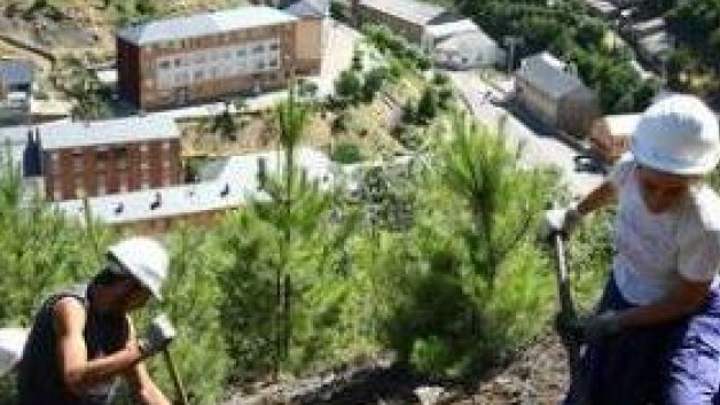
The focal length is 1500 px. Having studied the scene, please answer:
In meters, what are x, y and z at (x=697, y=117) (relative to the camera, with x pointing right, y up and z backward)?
(0.63, 0.16, -2.84)

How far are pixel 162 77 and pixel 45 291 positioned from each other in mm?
27154

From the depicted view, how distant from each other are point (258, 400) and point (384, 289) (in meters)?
0.77

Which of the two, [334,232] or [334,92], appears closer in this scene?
[334,232]

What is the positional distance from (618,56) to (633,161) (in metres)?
27.4

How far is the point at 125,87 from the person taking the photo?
3459 centimetres

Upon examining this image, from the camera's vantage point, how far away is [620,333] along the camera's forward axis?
3.11m

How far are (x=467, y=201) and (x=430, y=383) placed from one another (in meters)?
0.74

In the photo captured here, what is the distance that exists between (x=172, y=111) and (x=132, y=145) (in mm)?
5482

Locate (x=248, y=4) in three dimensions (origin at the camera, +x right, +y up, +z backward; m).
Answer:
(-3.08, 5.47, -41.27)

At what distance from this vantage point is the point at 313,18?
37298 mm

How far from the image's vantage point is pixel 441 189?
6.19 meters

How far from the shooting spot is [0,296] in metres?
7.42

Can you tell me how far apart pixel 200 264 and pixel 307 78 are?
27.6 metres

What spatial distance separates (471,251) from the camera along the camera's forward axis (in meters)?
6.05

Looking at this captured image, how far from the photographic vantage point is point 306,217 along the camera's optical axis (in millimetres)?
7680

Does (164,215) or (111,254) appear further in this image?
(164,215)

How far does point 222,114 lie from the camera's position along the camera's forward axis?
34.0 metres

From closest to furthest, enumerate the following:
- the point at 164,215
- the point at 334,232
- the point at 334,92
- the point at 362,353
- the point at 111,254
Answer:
1. the point at 111,254
2. the point at 362,353
3. the point at 334,232
4. the point at 164,215
5. the point at 334,92

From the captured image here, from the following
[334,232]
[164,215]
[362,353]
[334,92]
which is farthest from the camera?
[334,92]

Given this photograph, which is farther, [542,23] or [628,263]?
[542,23]

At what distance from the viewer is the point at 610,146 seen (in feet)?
49.9

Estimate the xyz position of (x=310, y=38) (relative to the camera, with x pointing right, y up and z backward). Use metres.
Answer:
(-1.23, 4.06, -37.13)
